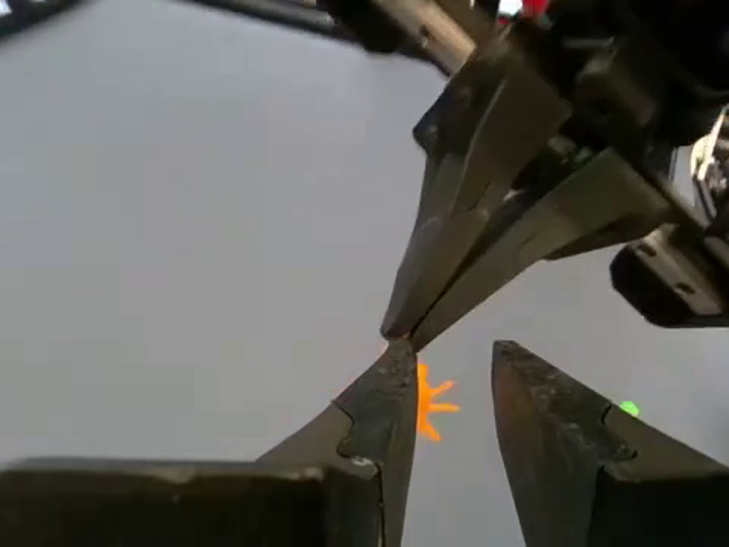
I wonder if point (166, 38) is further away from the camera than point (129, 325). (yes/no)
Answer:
yes
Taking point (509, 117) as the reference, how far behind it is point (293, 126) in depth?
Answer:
343 mm
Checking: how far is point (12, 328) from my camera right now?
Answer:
295 mm
